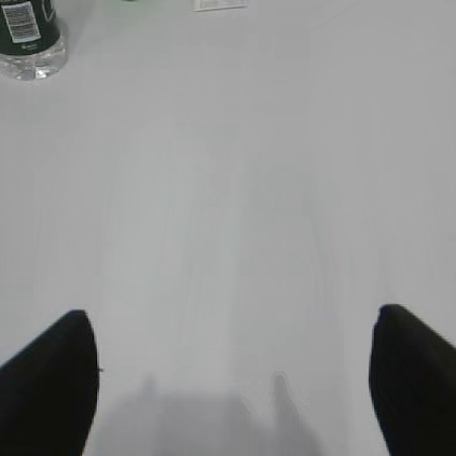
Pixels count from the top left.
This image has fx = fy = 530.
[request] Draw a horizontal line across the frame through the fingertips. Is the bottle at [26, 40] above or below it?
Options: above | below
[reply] above
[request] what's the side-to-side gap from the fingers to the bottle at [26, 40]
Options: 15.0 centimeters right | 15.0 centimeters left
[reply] 15.0 centimeters left
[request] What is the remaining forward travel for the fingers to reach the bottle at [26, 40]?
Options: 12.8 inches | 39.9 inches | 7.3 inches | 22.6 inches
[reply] 12.8 inches
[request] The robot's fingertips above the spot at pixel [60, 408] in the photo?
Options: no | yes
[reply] yes
